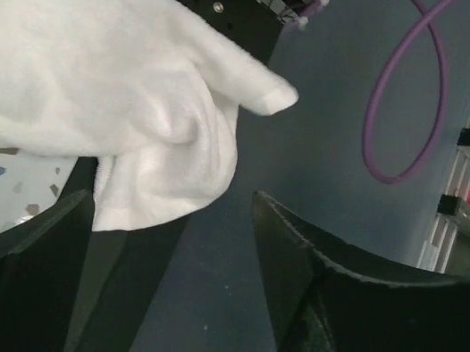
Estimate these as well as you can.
The white towel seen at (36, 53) is on the left or the right of the end effector? Return JSON. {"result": "left"}
How far does the white towel lie from the point of view of this shot? I need it in centimeters. Return JSON. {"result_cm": 25.2}
